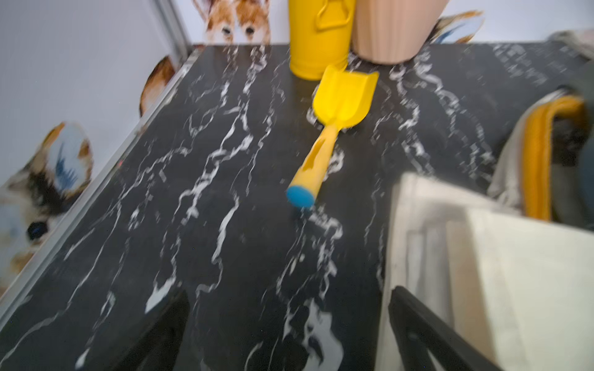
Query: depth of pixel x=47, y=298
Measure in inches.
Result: Along the camera's viewing axis, pixel x=47, y=298 is 6.7 in out.
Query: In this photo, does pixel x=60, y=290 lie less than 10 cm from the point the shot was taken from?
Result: No
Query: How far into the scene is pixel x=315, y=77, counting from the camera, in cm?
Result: The estimated depth of pixel x=315, y=77 from the camera is 30.0 cm.
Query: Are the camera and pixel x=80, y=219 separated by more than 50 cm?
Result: No
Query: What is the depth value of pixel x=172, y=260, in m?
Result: Pixel x=172, y=260 lies at roughly 0.178 m from the camera.
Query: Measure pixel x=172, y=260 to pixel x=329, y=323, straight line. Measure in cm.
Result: Pixel x=172, y=260 and pixel x=329, y=323 are 13.6 cm apart.
